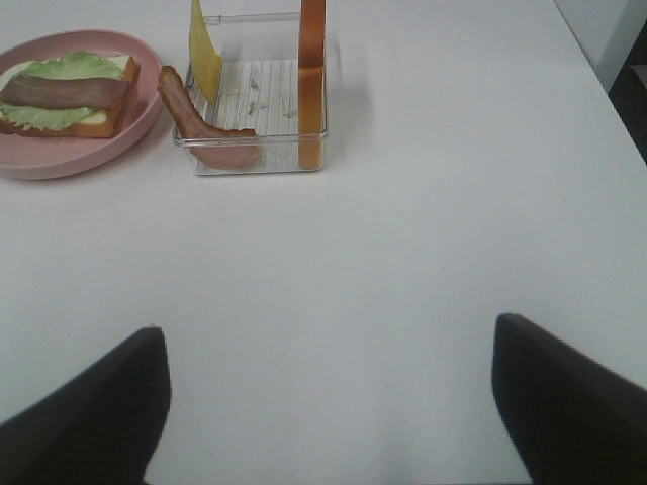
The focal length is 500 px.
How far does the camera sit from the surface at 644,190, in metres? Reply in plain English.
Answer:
The z-distance from the camera to the surface at 644,190 is 0.445 m.
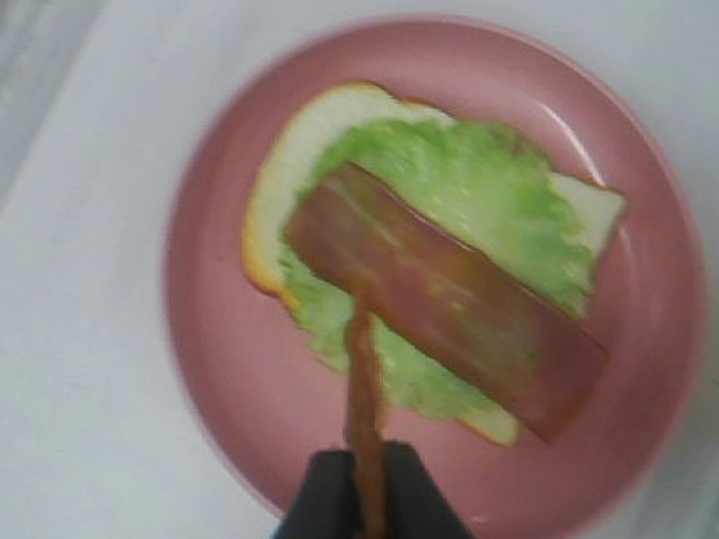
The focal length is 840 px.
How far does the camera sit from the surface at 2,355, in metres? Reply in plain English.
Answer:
The z-distance from the camera to the surface at 2,355 is 0.349 m.
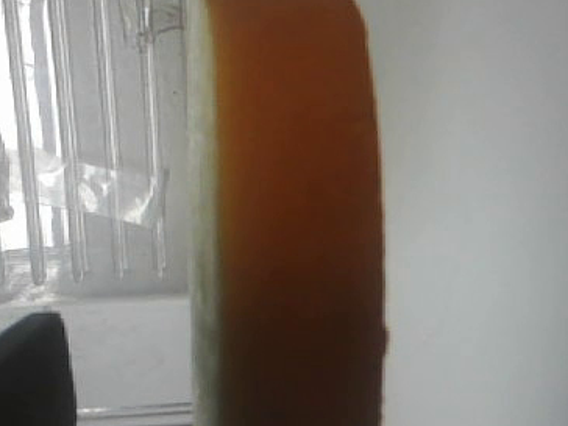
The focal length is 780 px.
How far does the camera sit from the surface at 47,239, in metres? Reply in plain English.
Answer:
The z-distance from the camera to the surface at 47,239 is 0.230 m.
